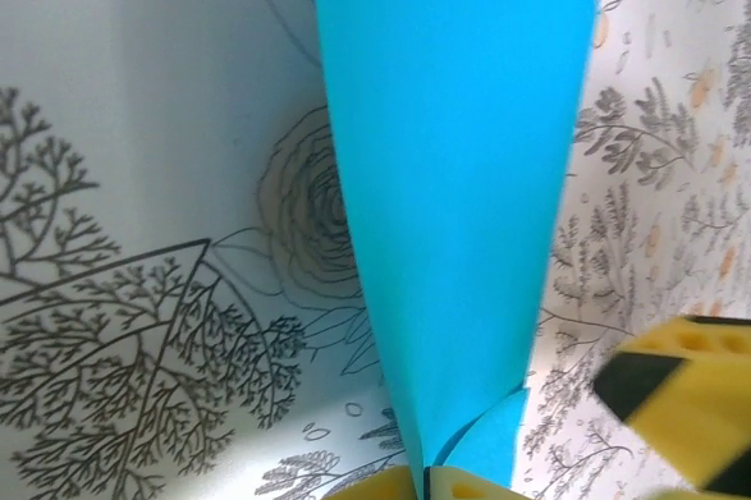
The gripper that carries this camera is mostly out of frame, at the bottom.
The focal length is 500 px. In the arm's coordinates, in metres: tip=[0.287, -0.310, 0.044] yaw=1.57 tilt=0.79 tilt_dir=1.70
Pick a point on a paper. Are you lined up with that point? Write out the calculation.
Paper: pixel (454, 192)
Spot straight below the gripper: (333, 429)
Offset right in the picture ≈ 0.030 m
Offset up in the picture ≈ 0.050 m
Picture right, in the arm's axes = (cos(yaw), sin(yaw)) = (cos(1.57), sin(1.57)) = (0.001, 1.000)
Picture up, in the arm's axes = (-sin(yaw), cos(yaw)) = (-1.000, 0.001)
Move = offset right × picture right + offset up × picture up = 0.030 × (0.001, 1.000) + 0.050 × (-1.000, 0.001) = (-0.050, 0.030) m
Target = tip + move = (0.287, -0.310) + (-0.050, 0.030) = (0.237, -0.280) m
Length of the move = √((-0.050)² + 0.030²) = 0.058 m
Lined up (within 0.02 m)? 0.058 ≥ 0.02, so no
